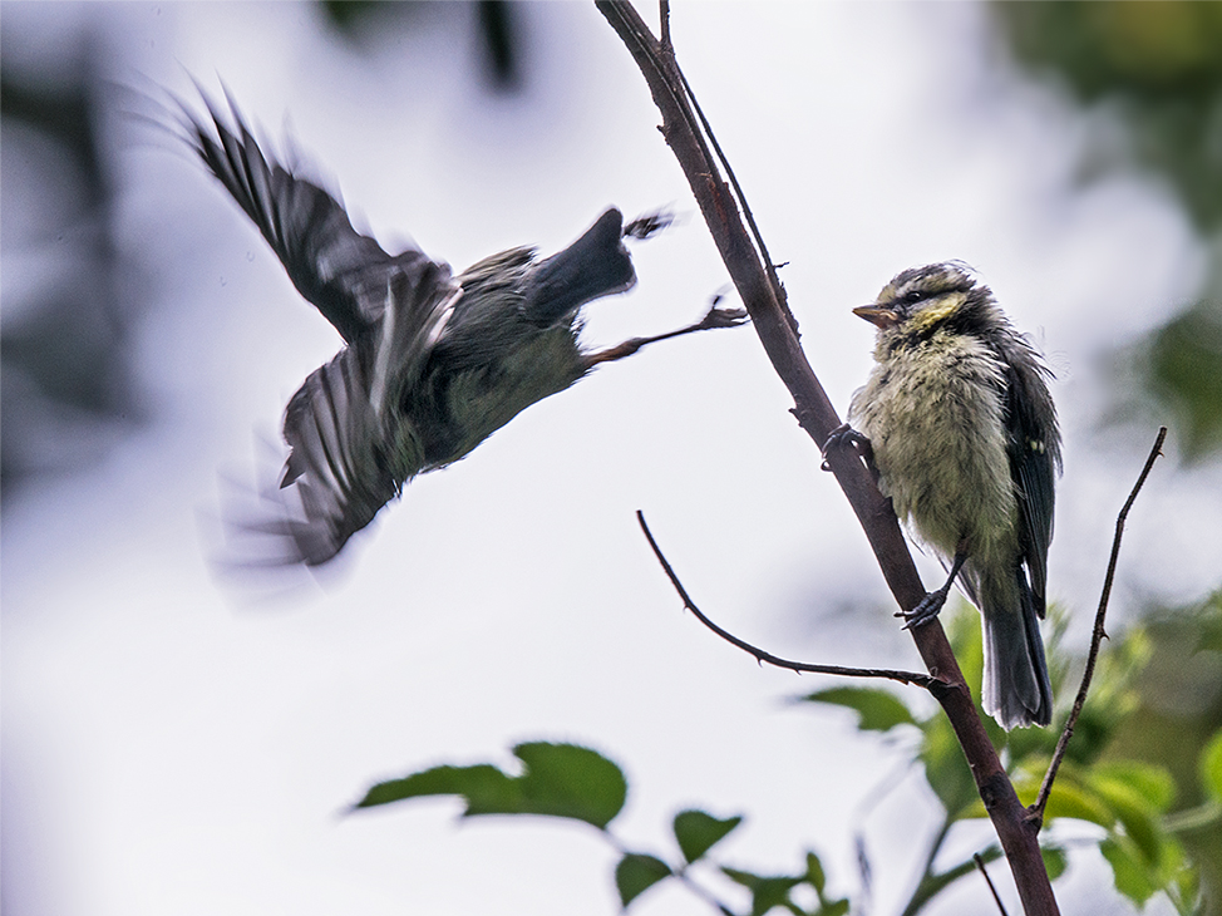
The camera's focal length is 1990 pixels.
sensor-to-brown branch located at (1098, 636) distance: 47.7 cm
